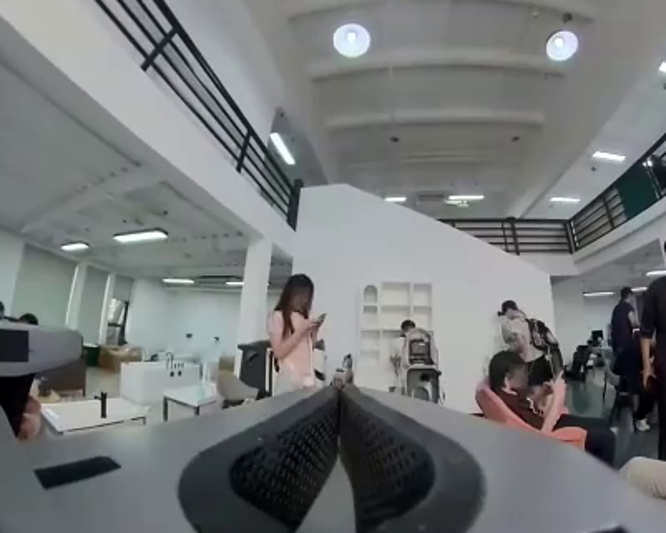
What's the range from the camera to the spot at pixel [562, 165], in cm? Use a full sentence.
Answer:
The range from the camera to the spot at pixel [562, 165] is 470.2 cm.
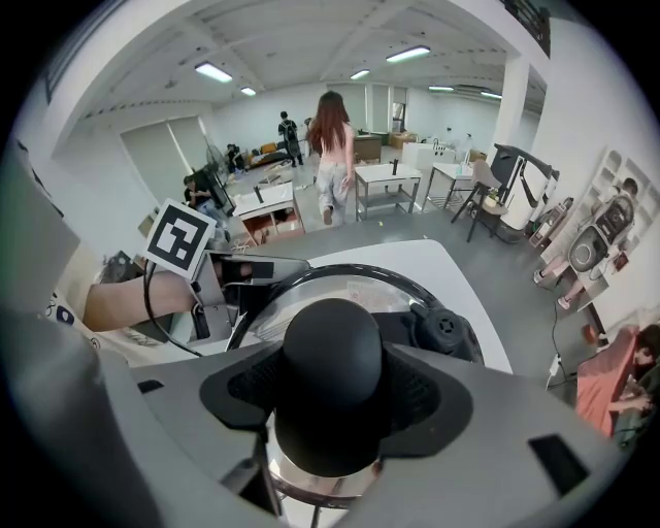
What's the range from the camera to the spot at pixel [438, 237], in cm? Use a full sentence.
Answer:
The range from the camera to the spot at pixel [438, 237] is 154.9 cm.
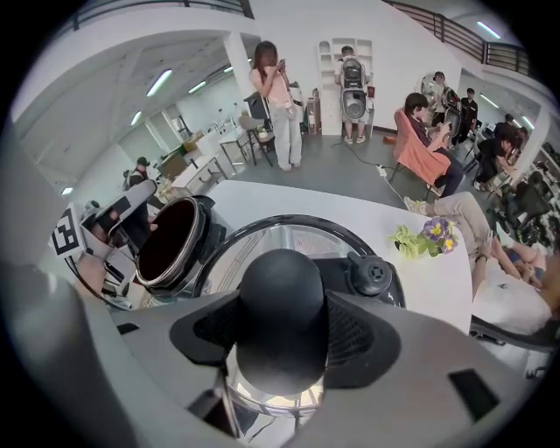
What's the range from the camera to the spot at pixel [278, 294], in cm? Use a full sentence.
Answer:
The range from the camera to the spot at pixel [278, 294] is 8.0 cm.
